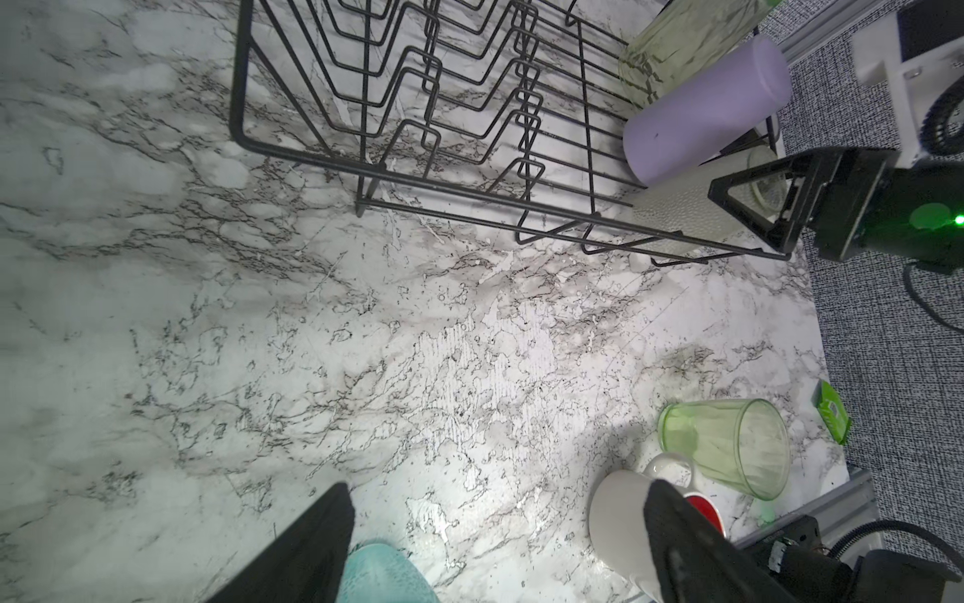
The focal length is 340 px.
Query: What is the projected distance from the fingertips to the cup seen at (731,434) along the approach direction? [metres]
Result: 0.155 m
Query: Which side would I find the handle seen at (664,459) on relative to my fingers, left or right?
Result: right
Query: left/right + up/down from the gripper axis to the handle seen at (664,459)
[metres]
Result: right 0.169 m, down 0.186 m
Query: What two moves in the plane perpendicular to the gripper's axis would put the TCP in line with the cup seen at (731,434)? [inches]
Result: right 8.3 in, down 5.4 in
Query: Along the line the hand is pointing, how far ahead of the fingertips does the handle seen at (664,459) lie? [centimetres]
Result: 17.0 cm
